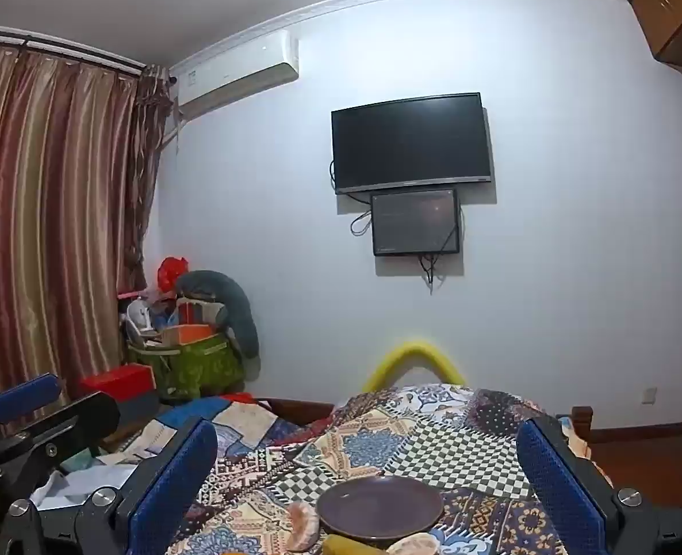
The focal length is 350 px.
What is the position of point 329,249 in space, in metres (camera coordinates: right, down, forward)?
(-0.056, -0.138, 1.758)

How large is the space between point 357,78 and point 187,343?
62.45 inches

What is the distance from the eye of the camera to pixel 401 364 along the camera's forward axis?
1640 millimetres

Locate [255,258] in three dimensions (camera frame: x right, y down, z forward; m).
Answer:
(-0.471, -0.111, 1.919)

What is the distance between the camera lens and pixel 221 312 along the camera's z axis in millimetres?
1806

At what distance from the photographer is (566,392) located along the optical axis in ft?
4.503

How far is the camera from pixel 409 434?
0.675m

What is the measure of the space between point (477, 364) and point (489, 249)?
21.00 inches

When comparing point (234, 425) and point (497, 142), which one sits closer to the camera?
point (234, 425)

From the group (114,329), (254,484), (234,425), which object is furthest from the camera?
(114,329)

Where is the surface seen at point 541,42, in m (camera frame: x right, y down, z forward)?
(0.957, -1.228, 1.286)

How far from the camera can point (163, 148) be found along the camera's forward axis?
2174 millimetres

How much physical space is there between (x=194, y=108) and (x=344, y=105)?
1041 mm

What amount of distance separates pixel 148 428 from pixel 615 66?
256.5cm

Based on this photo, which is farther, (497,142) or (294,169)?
(294,169)

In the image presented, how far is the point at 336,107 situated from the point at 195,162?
0.973 metres

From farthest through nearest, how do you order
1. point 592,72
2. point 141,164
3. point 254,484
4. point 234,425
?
point 141,164, point 592,72, point 234,425, point 254,484

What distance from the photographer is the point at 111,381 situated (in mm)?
1027

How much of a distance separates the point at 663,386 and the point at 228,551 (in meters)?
1.952

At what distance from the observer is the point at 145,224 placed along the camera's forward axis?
209.3 cm

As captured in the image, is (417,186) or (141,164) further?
(141,164)

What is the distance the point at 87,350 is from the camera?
1.550m

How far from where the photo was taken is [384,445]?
0.650 m
